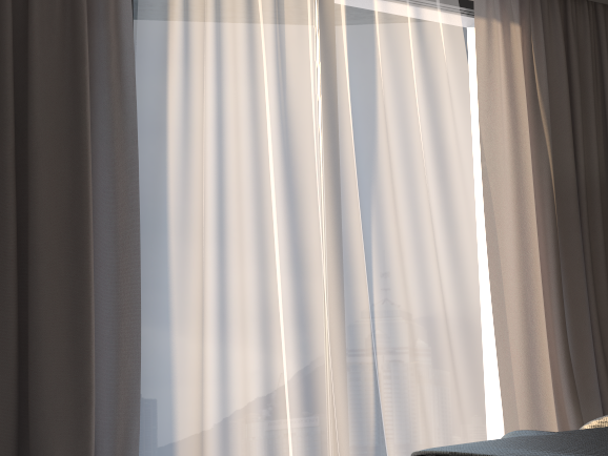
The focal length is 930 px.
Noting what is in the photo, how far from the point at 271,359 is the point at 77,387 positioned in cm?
70

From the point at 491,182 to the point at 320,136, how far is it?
772 millimetres

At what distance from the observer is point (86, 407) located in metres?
3.02

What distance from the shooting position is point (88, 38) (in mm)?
3428

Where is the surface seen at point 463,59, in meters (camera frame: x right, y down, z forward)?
(0.69, -0.73, 4.02)

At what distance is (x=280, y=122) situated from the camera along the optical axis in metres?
3.68

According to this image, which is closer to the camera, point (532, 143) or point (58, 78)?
point (58, 78)

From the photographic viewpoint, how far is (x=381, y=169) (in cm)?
375

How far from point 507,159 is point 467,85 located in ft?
1.19

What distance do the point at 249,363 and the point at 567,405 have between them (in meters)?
1.35

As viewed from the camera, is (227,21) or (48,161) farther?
(227,21)

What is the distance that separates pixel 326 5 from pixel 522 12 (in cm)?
98

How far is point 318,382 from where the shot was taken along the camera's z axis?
3467 millimetres

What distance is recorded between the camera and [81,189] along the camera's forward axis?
3192mm

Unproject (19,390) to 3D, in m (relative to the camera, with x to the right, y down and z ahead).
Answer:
(-0.89, 0.52, 3.09)

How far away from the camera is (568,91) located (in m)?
4.12

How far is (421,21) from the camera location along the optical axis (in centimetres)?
397

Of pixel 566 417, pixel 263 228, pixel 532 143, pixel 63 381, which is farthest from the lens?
pixel 532 143

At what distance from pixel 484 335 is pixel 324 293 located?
0.76m

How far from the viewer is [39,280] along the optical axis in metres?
3.07

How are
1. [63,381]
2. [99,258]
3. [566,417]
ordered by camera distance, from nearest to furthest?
[63,381] < [99,258] < [566,417]

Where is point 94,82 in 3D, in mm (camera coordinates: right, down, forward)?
(-708, -497, 3385)

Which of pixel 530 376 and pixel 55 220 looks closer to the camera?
pixel 55 220
